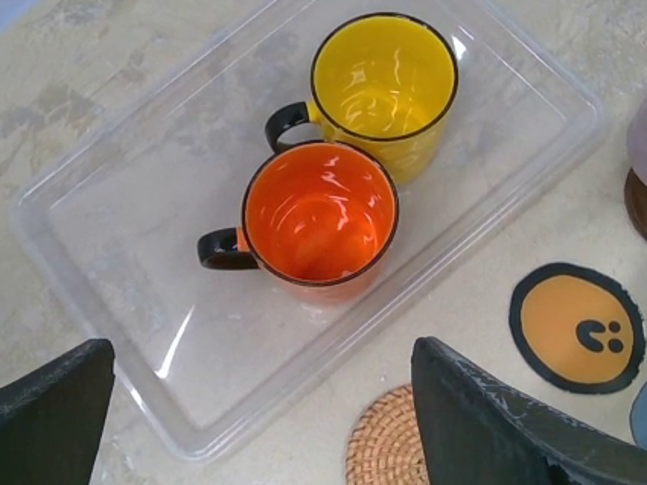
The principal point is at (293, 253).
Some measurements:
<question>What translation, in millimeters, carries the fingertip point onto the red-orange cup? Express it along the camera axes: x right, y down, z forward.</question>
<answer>(26, -53, 258)</answer>
